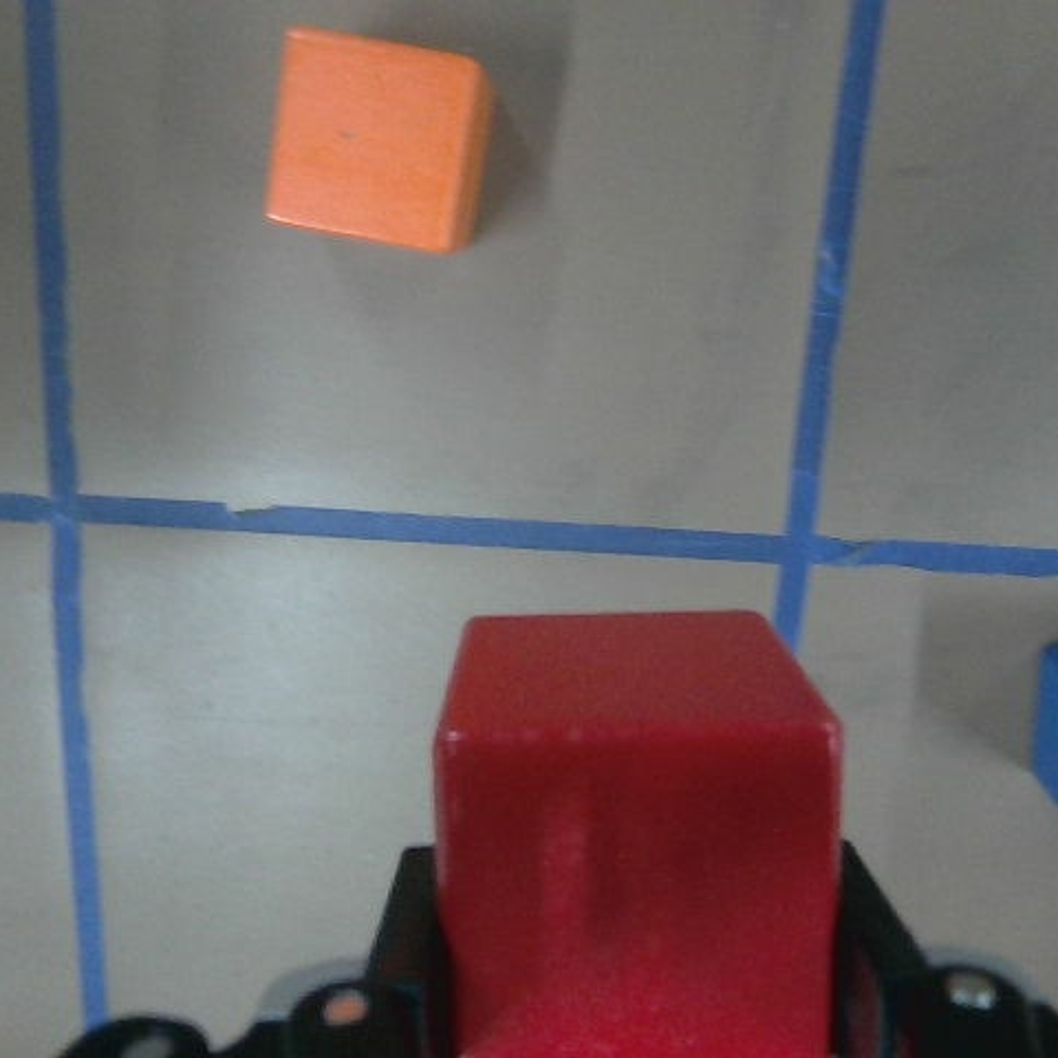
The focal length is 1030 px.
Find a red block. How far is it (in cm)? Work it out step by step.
Pixel: (640, 761)
Edge pixels: (439, 835), (836, 835)
Size in the image = 836 - 439 = 397 px
Real size ≈ 5.0 cm
Distance = focal length * real size / size in the image = 1030 * 5.0 / 397 = 13.0 cm
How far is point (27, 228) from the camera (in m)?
0.32
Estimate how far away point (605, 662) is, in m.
0.15
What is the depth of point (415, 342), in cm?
32.5
